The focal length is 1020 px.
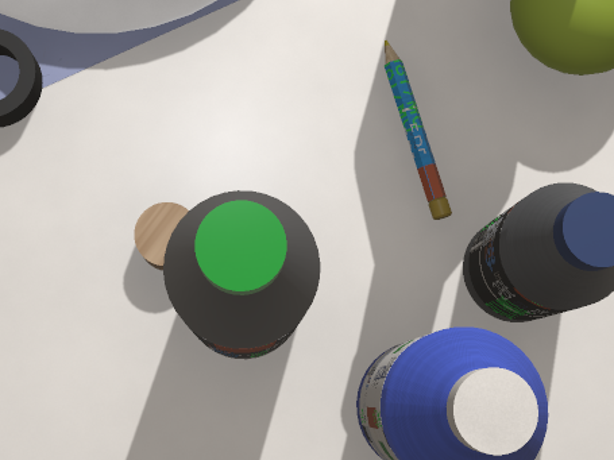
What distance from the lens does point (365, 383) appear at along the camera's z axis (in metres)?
0.495

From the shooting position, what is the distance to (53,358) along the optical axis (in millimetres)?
512

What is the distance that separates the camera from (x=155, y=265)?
19.79 inches

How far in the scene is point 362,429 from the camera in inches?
19.99

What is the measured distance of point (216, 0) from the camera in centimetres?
52.9

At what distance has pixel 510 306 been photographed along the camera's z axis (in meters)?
0.483

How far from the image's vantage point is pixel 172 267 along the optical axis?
0.379 metres

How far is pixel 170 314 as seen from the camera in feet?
1.700

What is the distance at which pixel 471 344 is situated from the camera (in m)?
0.401
